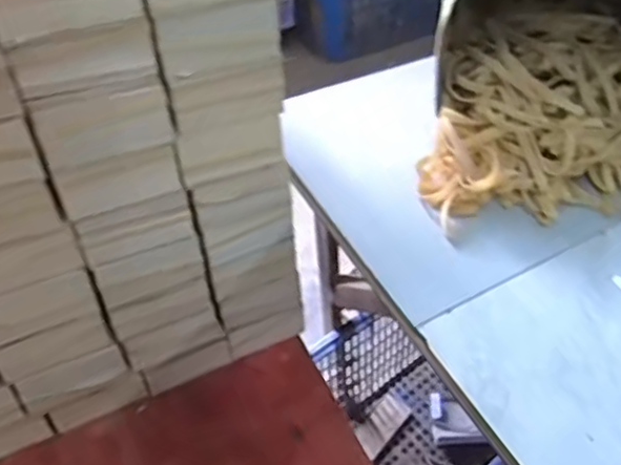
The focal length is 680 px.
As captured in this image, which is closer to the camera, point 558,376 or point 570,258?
point 558,376

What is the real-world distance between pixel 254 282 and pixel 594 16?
53.9 cm

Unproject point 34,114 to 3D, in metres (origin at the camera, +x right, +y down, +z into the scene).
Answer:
(-0.213, -0.096, 0.582)

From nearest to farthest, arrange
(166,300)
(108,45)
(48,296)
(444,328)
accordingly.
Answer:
(108,45) < (444,328) < (48,296) < (166,300)

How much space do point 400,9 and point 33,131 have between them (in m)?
1.722

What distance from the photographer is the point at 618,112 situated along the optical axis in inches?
29.85

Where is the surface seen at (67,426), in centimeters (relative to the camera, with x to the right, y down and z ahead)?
(-27.0, 22.1, 86.9)

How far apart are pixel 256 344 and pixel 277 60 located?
42.5 centimetres

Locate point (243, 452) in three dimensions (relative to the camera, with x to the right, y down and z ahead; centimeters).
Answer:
(-7.0, 25.2, 83.2)

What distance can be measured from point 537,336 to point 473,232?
139 mm

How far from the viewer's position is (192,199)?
707 millimetres

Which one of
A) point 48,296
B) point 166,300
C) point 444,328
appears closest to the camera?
point 444,328

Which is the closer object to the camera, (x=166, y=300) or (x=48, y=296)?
(x=48, y=296)

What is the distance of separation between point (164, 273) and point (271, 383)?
0.220 meters

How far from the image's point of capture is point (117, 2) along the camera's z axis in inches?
21.17

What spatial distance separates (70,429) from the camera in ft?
2.860

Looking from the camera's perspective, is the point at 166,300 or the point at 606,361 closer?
the point at 606,361

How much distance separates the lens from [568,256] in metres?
0.690

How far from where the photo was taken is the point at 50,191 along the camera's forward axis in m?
0.638

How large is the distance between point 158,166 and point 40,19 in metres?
0.176

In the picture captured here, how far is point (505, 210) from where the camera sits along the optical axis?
0.739 meters

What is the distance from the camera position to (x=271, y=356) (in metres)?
0.925

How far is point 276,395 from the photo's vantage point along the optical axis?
87.7 centimetres
